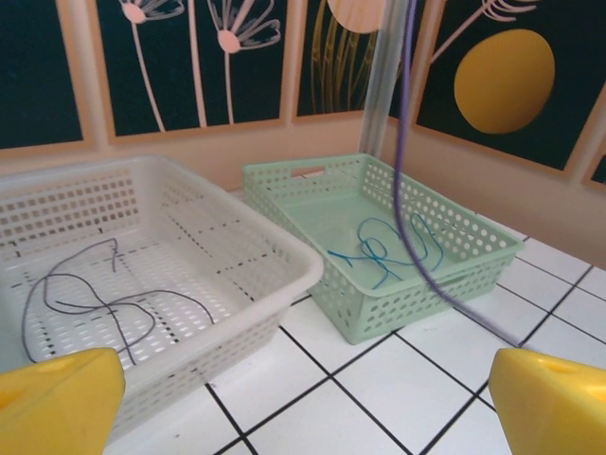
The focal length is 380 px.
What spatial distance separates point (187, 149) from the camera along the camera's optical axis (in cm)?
63.9

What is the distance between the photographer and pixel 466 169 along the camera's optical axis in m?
0.773

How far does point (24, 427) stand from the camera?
0.209ft

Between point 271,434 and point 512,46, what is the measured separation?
2.362 ft

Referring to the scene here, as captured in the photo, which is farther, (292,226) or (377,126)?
(377,126)

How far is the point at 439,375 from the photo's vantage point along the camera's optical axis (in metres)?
0.375

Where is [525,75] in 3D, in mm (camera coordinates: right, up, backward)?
(394, 270, -649)

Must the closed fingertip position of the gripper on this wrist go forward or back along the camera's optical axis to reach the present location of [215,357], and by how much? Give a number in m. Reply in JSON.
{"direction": "forward", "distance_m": 0.213}

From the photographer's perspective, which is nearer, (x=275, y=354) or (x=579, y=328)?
(x=275, y=354)

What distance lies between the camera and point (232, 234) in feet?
1.404

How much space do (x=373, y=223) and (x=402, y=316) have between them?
0.804 feet

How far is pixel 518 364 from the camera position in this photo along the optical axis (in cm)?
8.3

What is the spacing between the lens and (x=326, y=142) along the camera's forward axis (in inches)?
33.47

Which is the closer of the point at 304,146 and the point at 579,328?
the point at 579,328

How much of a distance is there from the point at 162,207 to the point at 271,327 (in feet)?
0.881

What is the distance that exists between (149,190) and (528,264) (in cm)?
57.8

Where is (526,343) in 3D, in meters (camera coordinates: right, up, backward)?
(0.259, -0.131, -0.426)

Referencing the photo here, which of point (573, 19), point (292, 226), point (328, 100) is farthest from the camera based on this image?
point (328, 100)

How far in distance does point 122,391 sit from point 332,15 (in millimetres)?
767

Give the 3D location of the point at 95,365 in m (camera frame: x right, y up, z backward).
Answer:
(-0.046, -0.031, -0.084)

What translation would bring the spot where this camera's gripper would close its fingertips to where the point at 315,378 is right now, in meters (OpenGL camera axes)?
(0.013, -0.108, -0.264)

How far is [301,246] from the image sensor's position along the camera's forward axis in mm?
359

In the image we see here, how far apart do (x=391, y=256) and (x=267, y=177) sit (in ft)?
0.760

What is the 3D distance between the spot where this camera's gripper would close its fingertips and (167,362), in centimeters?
17.1

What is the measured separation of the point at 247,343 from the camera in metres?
0.337

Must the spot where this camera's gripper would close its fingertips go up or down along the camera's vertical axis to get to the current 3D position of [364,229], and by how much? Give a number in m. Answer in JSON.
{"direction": "up", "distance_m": 0.034}

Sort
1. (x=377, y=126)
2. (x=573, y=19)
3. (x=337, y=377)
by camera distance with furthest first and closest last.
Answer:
(x=377, y=126) → (x=573, y=19) → (x=337, y=377)
